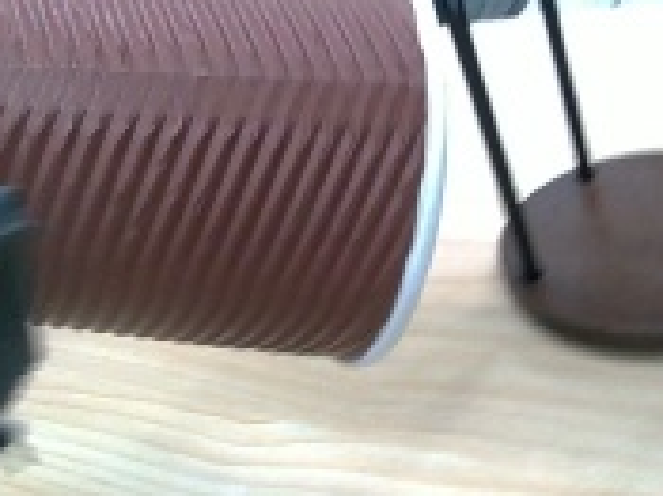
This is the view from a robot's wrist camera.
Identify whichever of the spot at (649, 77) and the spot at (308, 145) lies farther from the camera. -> the spot at (649, 77)
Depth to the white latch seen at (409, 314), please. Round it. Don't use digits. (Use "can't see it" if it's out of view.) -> can't see it
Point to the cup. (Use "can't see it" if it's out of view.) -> (92, 168)
